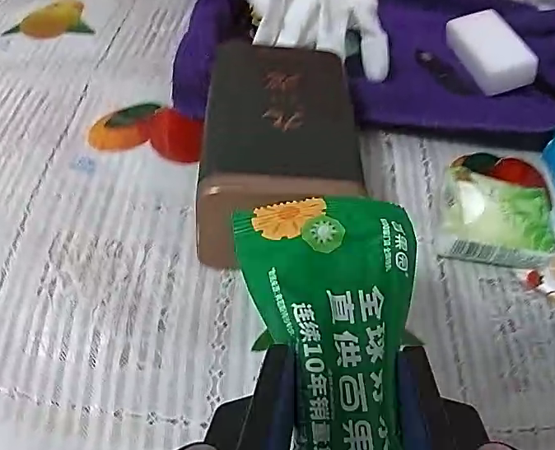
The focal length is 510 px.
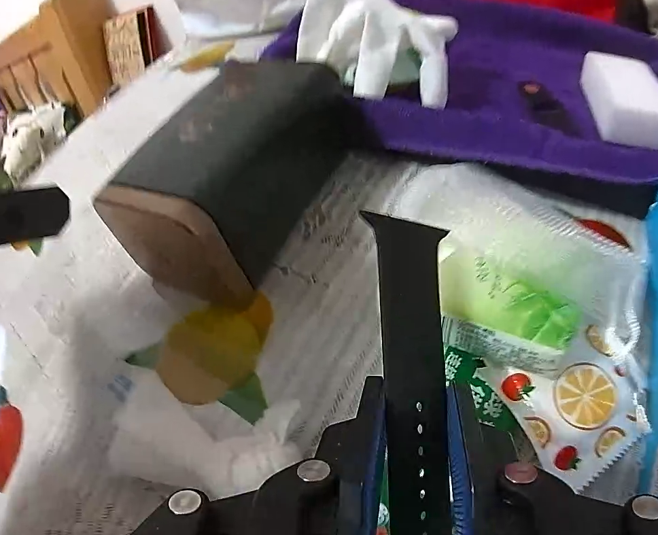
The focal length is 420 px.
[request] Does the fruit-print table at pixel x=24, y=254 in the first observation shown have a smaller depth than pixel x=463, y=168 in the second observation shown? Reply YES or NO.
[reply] NO
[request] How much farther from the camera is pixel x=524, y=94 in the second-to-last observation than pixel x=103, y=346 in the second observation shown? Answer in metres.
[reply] 0.188 m
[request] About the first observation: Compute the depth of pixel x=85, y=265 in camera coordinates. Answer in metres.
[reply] roughly 0.259 m
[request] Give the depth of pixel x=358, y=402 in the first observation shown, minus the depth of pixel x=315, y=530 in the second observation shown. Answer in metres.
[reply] 0.047 m
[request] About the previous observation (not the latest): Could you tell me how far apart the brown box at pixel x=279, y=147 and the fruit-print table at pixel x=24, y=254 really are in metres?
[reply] roughly 0.153 m
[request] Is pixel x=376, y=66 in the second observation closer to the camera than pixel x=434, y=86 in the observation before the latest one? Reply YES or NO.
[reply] YES
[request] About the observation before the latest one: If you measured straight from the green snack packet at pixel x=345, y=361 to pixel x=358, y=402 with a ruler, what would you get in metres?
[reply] roughly 0.011 m
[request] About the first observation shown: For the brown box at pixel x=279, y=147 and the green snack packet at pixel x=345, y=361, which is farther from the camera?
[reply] the brown box
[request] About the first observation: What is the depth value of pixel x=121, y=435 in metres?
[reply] roughly 0.207 m
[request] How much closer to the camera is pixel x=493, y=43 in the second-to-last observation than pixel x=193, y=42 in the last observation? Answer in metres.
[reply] 0.068 m
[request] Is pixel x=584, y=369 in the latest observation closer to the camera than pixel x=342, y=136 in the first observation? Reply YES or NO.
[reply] YES
